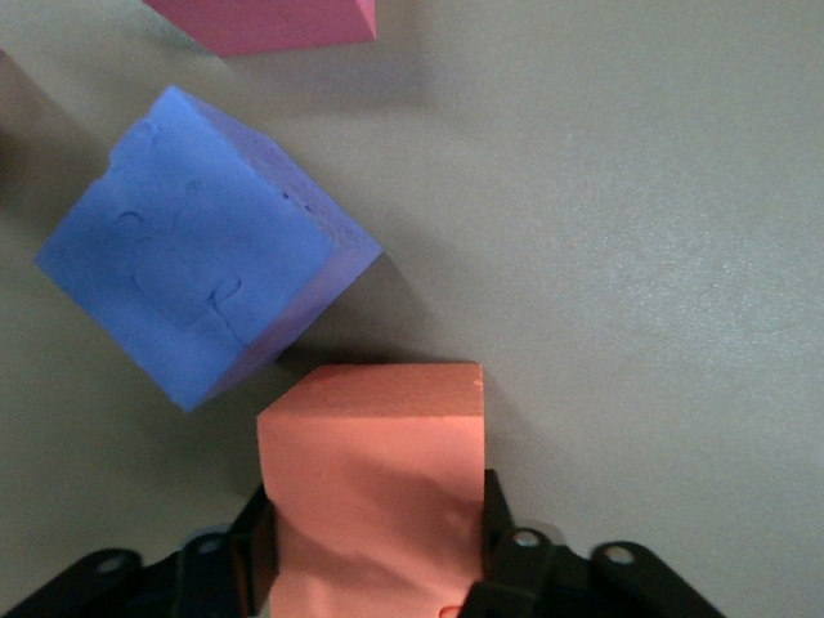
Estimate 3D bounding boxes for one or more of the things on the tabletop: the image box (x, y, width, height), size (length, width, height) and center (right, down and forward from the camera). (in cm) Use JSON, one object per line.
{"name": "blue foam block", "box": [36, 86, 345, 323], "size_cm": [6.2, 5.9, 6.2], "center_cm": [-5.3, -1.7, 15.4]}

